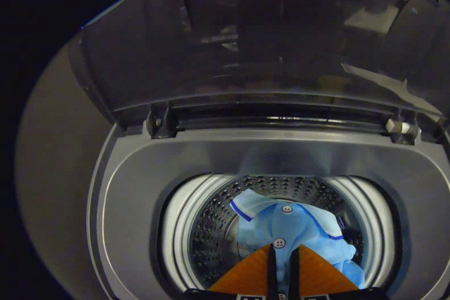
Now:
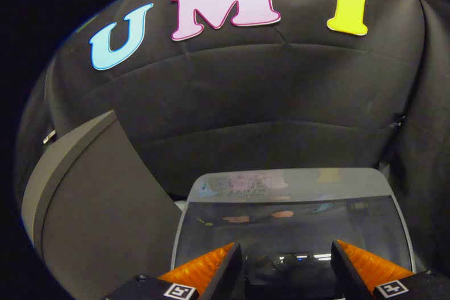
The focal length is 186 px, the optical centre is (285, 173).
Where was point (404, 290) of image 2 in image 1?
on the gripper
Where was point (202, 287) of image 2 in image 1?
on the gripper
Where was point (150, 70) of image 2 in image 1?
out of view
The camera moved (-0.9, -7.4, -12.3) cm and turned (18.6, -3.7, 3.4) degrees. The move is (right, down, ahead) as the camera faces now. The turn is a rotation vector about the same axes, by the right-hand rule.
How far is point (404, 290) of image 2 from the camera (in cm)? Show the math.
Same point in image 1: it moves with the camera, so can't triangulate
Depth ≈ 5.9 cm
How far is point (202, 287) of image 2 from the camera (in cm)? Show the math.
Same point in image 1: it moves with the camera, so can't triangulate
Depth ≈ 7.9 cm
